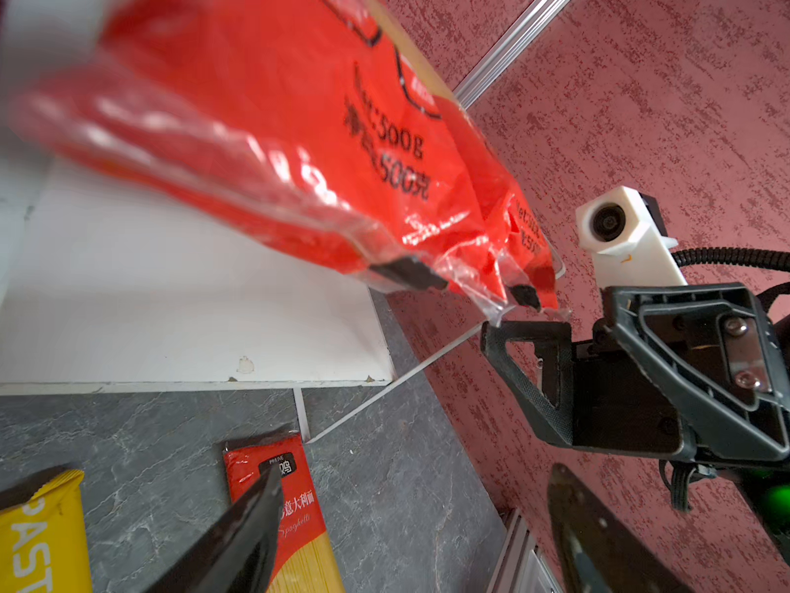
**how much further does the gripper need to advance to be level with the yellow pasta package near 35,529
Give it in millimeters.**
About 65 mm along the axis.

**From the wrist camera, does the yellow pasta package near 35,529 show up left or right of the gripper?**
Left!

